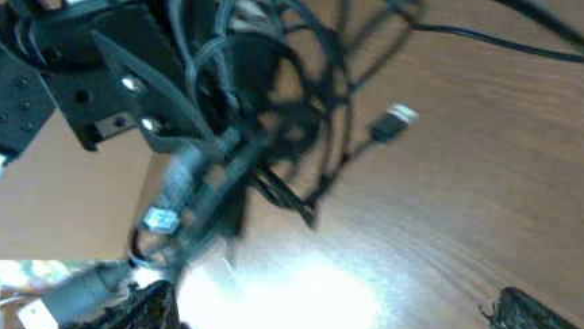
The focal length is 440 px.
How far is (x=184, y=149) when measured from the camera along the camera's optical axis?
0.552 ft

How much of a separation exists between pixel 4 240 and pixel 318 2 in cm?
77.6

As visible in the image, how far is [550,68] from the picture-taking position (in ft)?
1.091

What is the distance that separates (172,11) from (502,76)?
296 mm

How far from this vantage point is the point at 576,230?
30.1 cm

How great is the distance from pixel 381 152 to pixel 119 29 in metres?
0.336

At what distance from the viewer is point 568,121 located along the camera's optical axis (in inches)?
12.44

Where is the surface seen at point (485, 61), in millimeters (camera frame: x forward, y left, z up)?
(382, -178, 94)

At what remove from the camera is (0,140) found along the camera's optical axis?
0.839ft

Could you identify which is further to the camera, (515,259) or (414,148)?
(414,148)

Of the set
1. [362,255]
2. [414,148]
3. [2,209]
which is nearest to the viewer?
[414,148]

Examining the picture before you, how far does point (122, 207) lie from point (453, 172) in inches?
32.82

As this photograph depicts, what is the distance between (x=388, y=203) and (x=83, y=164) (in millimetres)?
738

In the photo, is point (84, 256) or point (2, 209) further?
point (84, 256)

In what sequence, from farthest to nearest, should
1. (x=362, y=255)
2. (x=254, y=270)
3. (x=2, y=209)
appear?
1. (x=2, y=209)
2. (x=254, y=270)
3. (x=362, y=255)

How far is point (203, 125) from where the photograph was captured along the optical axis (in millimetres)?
150

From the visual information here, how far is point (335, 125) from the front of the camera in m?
0.536

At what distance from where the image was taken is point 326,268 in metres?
0.509

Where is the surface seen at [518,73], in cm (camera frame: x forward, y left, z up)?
(35.4, -19.4, 7.8)

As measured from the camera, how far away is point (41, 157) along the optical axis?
0.918m

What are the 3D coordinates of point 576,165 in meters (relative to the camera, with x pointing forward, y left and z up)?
(0.307, -0.214, -0.001)

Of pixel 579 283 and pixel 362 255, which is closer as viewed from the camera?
pixel 579 283

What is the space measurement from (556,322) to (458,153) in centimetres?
34.0
